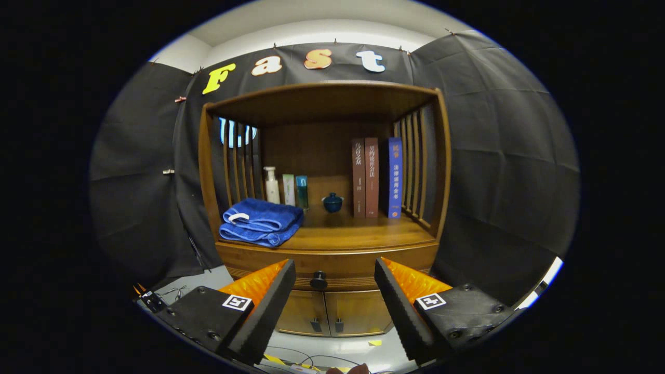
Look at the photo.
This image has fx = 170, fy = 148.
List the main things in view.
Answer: Wooden cabinet, blue towel, bottles, small vase, books, letter cutouts, black cloth, gripper fingers
How far does the wooden cabinet near column 322, row 249 sit from the small dark blue lidded pot near column 332, row 202?
Answer: 23.9 centimeters.
whats closer to the camera the wooden cabinet near column 322, row 249 or the small dark blue lidded pot near column 332, row 202
Answer: The wooden cabinet.
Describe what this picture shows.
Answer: A fisheye view shows a two-fingered gripper in front of a wooden cabinet holding a folded blue towel, bottles, a small dark vase and books, with black cloth hung behind it.
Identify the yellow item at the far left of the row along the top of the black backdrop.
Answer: It is a yellow cutout of the letter F.
